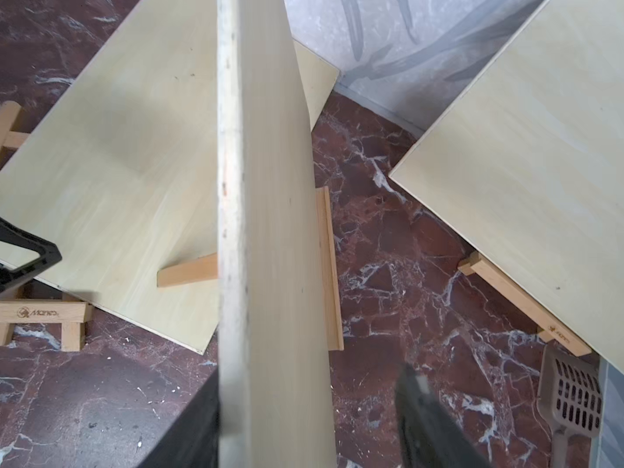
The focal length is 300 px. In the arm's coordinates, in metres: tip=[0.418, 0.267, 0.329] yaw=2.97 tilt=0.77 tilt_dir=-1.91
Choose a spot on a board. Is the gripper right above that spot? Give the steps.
Board: at (577, 164)
Where the gripper would land: (274, 318)
Gap right in the picture ≈ 0.311 m
Gap up in the picture ≈ 0.157 m
Picture right, in the arm's axes = (cos(yaw), sin(yaw)) = (cos(2.97), sin(2.97)) = (-0.985, 0.171)
Picture up, in the arm's axes = (-sin(yaw), cos(yaw)) = (-0.171, -0.985)
Move = gap right × picture right + gap up × picture up = 0.311 × (-0.985, 0.171) + 0.157 × (-0.171, -0.985) = (-0.333, -0.101) m
Goal = tip + move = (0.418, 0.267) + (-0.333, -0.101) = (0.085, 0.166) m
Distance to move = √((-0.333)² + (-0.101)²) = 0.348 m
Lined up (within 0.02 m)? 0.348 ≥ 0.02, so no
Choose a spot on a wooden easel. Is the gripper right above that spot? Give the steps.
Wooden easel: at (13, 310)
Where the gripper would land: (274, 318)
Gap right in the picture ≈ -0.275 m
Gap up in the picture ≈ 0.009 m
Picture right, in the arm's axes = (cos(yaw), sin(yaw)) = (cos(2.97), sin(2.97)) = (-0.985, 0.171)
Picture up, in the arm's axes = (-sin(yaw), cos(yaw)) = (-0.171, -0.985)
Move = gap right × picture right + gap up × picture up = -0.275 × (-0.985, 0.171) + 0.009 × (-0.171, -0.985) = (0.269, -0.056) m
Goal = tip + move = (0.418, 0.267) + (0.269, -0.056) = (0.687, 0.211) m
Distance to move = √(0.269² + (-0.056)²) = 0.275 m
Lined up (within 0.02 m)? 0.275 ≥ 0.02, so no
